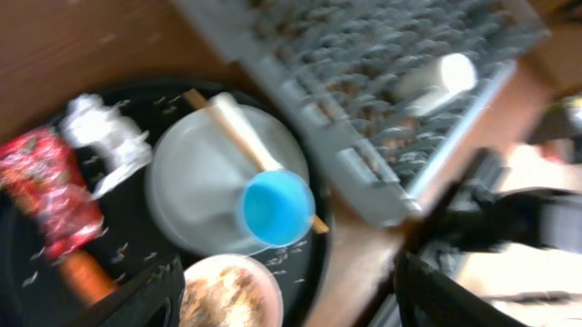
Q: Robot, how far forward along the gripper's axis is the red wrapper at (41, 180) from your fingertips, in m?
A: Roughly 0.185m ahead of the tips.
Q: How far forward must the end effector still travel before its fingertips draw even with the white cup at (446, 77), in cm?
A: The white cup at (446, 77): 34.4cm.
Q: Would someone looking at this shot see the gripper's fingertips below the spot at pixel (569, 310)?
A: No.
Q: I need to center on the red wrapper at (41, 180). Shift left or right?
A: It's left for the red wrapper at (41, 180).
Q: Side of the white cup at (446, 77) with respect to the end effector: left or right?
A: Confirmed: right.
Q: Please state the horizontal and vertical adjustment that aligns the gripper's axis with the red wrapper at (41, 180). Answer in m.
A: Shift 0.251m left and 0.072m down.
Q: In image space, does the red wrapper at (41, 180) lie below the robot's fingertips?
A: No.
